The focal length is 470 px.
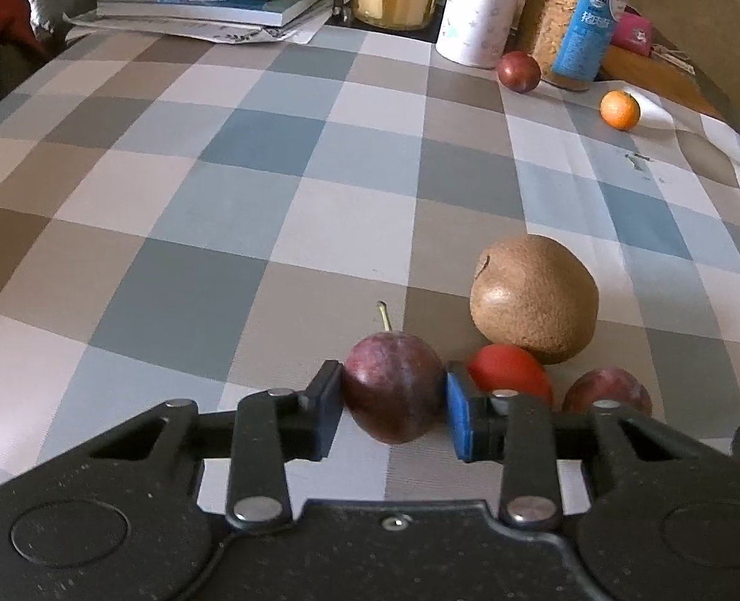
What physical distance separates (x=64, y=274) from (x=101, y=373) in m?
0.060

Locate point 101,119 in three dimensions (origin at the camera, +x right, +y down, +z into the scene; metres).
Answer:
(-0.185, -0.118, 0.260)

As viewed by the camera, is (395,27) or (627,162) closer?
(627,162)

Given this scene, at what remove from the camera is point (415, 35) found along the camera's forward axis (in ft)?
1.333

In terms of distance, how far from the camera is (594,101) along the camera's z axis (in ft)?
1.236

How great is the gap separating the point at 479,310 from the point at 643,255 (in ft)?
0.474

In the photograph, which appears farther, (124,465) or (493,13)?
(493,13)

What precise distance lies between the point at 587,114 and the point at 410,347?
1.080 ft

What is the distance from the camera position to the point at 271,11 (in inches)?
14.34

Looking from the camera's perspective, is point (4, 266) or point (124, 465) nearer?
point (124, 465)

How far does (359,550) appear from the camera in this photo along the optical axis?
0.182ft

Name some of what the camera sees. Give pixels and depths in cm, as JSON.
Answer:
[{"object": "checked table", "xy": [244, 207], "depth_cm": 22.5}, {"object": "brown kiwi", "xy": [534, 298], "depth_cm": 16.1}, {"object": "dark plum", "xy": [393, 395], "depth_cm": 13.4}]

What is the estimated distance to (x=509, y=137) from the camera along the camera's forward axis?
303 mm

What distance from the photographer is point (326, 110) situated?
0.958 feet

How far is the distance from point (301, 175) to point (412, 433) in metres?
0.161

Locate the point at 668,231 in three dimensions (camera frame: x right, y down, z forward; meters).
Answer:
(0.201, -0.043, 0.266)

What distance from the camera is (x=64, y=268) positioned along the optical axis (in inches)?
7.31

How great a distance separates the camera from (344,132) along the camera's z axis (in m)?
0.276
